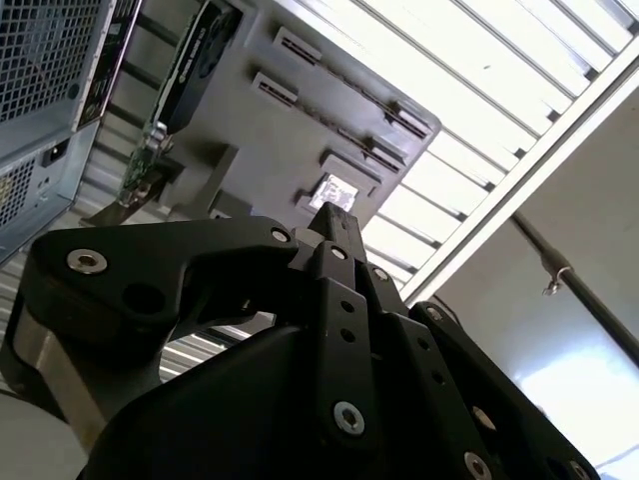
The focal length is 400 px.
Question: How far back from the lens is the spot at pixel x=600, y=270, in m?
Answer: approx. 1.434 m

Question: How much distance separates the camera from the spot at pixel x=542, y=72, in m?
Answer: approx. 0.327 m

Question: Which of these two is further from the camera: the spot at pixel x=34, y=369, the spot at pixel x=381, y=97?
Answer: the spot at pixel x=381, y=97

